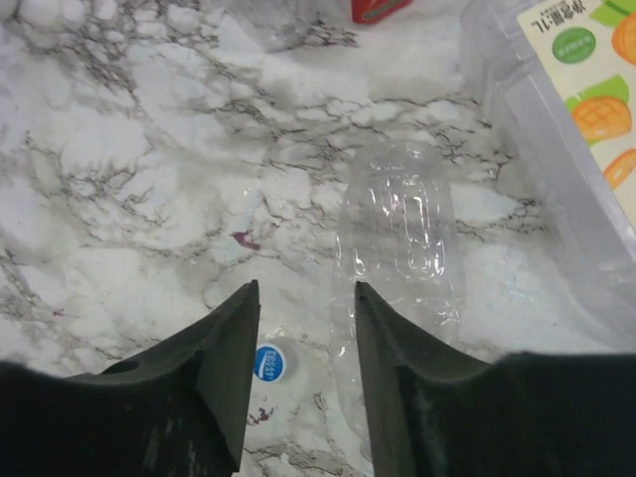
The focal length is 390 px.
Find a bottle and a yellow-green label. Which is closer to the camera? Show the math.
Bottle: at (396, 233), depth ~ 27.1 cm
Yellow-green label: at (581, 40), depth ~ 17.1 cm
Compare the depths: 17.1 < 27.1
Closer to the camera: yellow-green label
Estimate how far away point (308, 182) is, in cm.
29.4
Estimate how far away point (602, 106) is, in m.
0.166
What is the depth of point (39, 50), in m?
0.393
